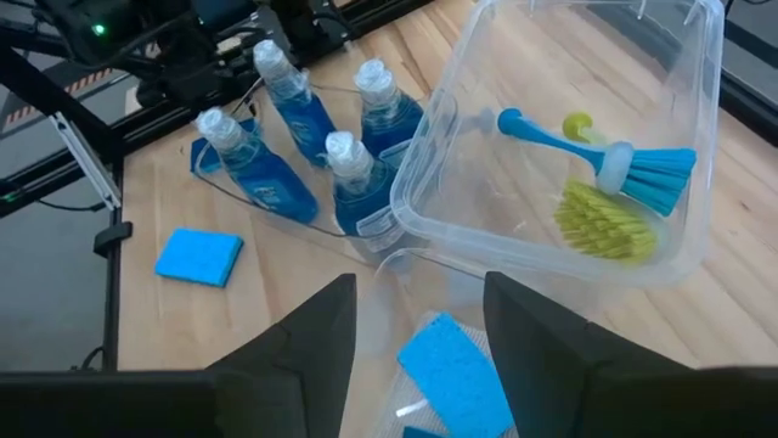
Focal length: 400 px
Question: Which lies at a shorter distance from the camera: the blue sponge at <198, 256> or the blue brush at <647, 174>? Tell me briefly.
Answer: The closer one is the blue brush.

Question: Measure the width of the blue sponge at <198, 256> from the image. Tell me briefly.
Answer: Best guess: 6.6 cm.

